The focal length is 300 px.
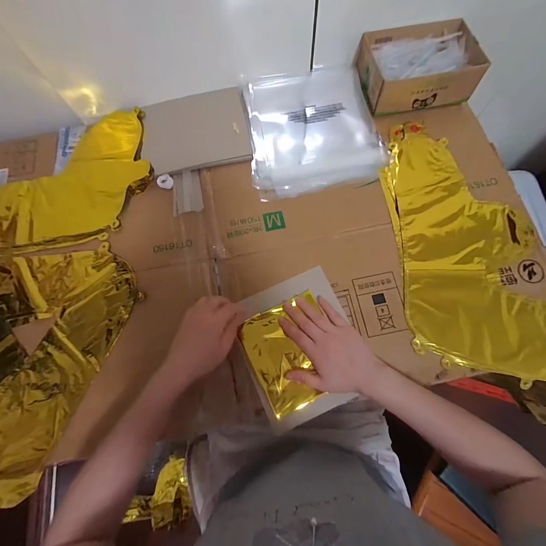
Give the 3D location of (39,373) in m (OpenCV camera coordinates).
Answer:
(-0.345, 0.149, 0.439)

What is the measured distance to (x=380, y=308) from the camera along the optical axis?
1.479ft

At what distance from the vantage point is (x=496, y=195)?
49.9cm

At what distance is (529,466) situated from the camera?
32.6 cm

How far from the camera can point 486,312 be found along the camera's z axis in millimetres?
445

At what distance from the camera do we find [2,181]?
0.544 metres

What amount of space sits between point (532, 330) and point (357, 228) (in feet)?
0.960

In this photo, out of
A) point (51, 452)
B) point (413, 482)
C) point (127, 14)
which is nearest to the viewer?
point (51, 452)

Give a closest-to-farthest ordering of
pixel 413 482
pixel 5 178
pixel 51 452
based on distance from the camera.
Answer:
pixel 51 452
pixel 5 178
pixel 413 482

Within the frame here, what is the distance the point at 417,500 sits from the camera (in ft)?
2.260

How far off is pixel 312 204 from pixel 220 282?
0.201m

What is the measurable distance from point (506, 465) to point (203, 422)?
0.364 meters

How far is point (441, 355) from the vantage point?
0.429 m

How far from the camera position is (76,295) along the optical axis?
466 millimetres

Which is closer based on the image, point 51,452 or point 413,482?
point 51,452

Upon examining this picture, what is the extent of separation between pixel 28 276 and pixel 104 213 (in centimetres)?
15.5

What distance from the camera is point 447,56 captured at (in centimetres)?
51.2

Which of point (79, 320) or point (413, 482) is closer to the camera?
point (79, 320)

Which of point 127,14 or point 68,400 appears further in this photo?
point 127,14

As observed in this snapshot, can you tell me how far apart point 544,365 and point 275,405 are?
39.1cm

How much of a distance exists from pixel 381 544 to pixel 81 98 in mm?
753

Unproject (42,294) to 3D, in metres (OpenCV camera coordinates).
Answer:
(-0.362, 0.034, 0.468)

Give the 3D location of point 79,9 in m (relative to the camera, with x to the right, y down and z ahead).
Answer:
(-0.294, -0.401, 0.452)
